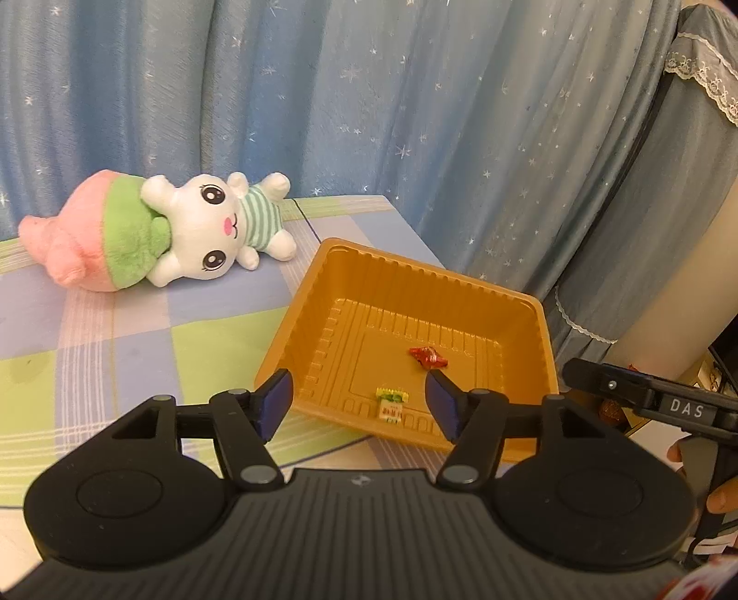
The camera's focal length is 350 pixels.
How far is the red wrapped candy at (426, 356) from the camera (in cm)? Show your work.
True size ≈ 3.5 cm
Opposite edges: (416, 347), (440, 368)
Apparent size = √((440 - 416)² + (368 - 347)²) = 32 px
Depth = focal length · true size / apparent size = 350 · 3.5 / 32 = 38.3 cm
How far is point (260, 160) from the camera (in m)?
0.610
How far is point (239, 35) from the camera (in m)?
0.375
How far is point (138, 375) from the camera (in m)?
0.285
